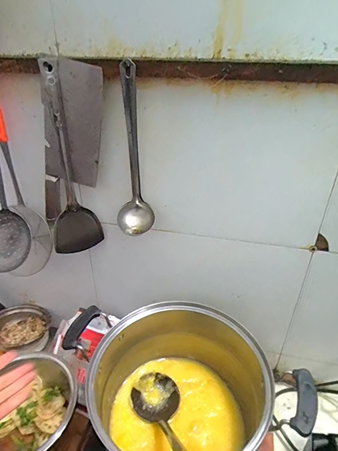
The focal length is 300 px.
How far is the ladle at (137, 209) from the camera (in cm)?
50.9
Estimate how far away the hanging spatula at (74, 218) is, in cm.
54.0
